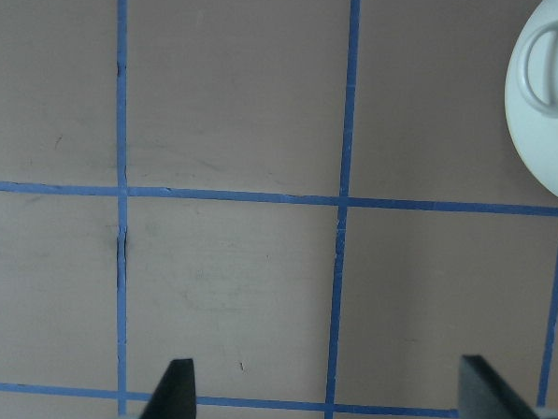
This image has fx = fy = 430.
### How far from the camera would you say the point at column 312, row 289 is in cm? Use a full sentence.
In camera coordinates, the point at column 312, row 289 has a depth of 47.9 centimeters.

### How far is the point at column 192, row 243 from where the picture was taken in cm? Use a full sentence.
The distance between the lens and the point at column 192, row 243 is 48.0 centimeters.

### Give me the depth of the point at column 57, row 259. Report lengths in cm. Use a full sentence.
Seen from the camera, the point at column 57, row 259 lies at a depth of 49.0 centimeters.

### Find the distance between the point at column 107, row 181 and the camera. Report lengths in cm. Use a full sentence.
Seen from the camera, the point at column 107, row 181 lies at a depth of 47.6 centimeters.

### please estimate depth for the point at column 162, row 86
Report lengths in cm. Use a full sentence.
The point at column 162, row 86 has a depth from the camera of 46.1 centimeters.

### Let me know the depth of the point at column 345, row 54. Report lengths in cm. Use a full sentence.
The distance from the camera to the point at column 345, row 54 is 44.6 centimeters.

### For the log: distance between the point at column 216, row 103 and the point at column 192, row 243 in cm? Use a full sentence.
Going straight from the point at column 216, row 103 to the point at column 192, row 243 covers 15.4 centimeters.

